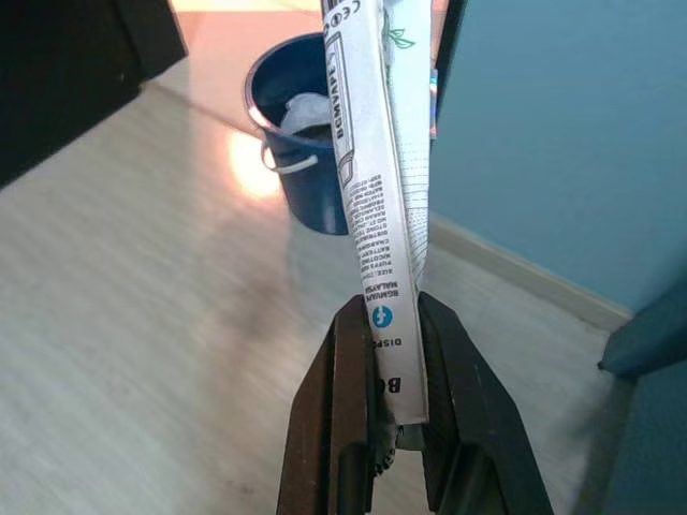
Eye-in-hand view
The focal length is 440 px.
### Would the spot at (643, 77) be more than 9 in from the camera in this shot?
yes

### Would you say the spot at (454, 62) lies more than 30 in from where the camera is?
no

### i need the depth for the spot at (545, 440)
27.3 in

### 66 in — is the spot at (215, 410) closer than that to the camera?
yes

### How far is the spot at (441, 347) to the spot at (184, 472)?
28.2 in

### When you look at this photo, can you tell me which of the two, the spot at (184, 472) or the spot at (441, 347), is positioned farther away from the camera that took it?
the spot at (184, 472)

